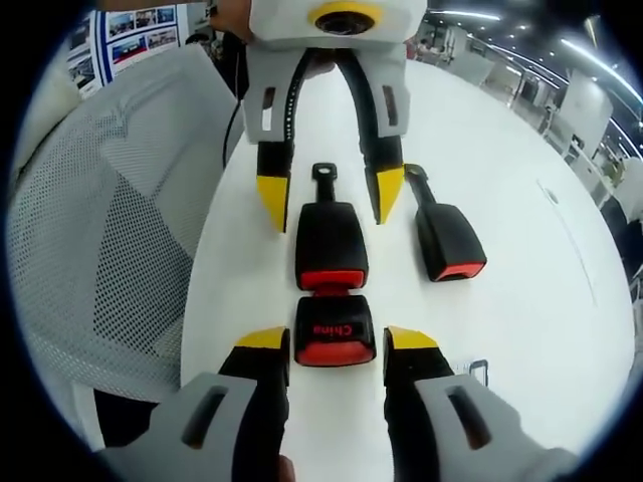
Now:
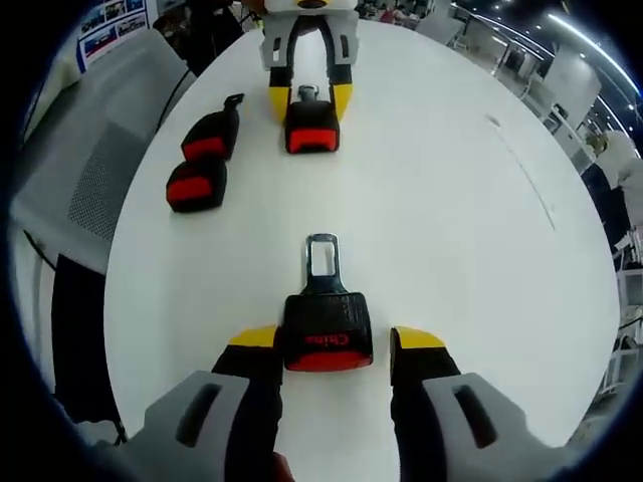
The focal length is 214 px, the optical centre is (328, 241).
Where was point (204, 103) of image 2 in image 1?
hidden
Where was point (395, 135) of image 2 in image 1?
[501, 246]
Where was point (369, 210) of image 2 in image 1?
[495, 346]
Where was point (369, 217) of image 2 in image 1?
[495, 353]
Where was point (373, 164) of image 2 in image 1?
[494, 291]
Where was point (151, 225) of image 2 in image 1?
hidden
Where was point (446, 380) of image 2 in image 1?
on the gripper
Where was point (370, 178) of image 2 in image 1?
[494, 310]
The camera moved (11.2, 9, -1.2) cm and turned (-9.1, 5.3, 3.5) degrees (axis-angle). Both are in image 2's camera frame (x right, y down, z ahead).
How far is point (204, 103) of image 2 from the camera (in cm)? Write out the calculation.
Match in image 1: hidden, so can't triangulate
Depth ≈ 24.8 cm
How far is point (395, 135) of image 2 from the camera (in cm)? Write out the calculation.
Match in image 1: (501, 246)
Lens distortion: too large to triangulate
Depth ≈ 22.9 cm
